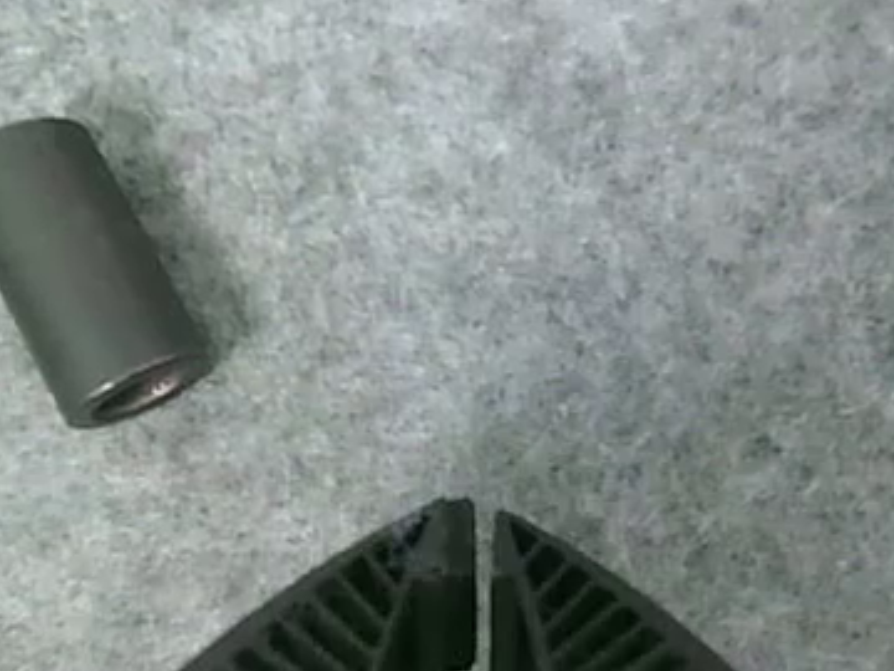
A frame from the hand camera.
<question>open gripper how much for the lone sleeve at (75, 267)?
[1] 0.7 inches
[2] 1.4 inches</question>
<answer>[1]</answer>
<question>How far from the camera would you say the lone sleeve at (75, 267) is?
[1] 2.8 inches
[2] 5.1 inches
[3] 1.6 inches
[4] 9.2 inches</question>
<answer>[2]</answer>
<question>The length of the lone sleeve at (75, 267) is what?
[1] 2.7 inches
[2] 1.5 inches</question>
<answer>[2]</answer>
